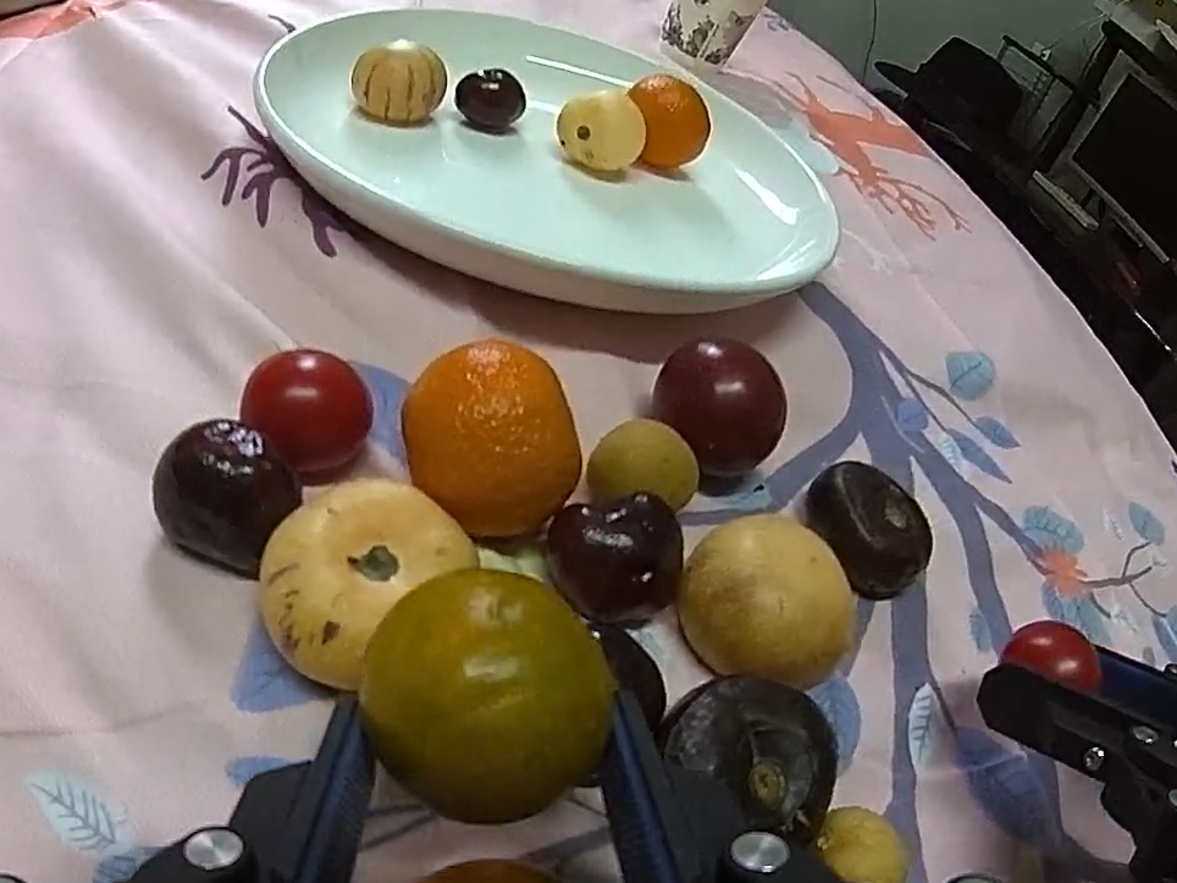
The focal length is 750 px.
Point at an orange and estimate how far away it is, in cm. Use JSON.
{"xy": [486, 417], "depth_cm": 16.4}
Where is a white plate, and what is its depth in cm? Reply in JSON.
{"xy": [730, 230], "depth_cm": 30.5}
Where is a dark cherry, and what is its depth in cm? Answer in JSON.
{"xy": [222, 489], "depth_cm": 15.3}
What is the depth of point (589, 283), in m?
0.217
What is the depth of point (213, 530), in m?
0.155
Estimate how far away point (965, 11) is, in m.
1.000
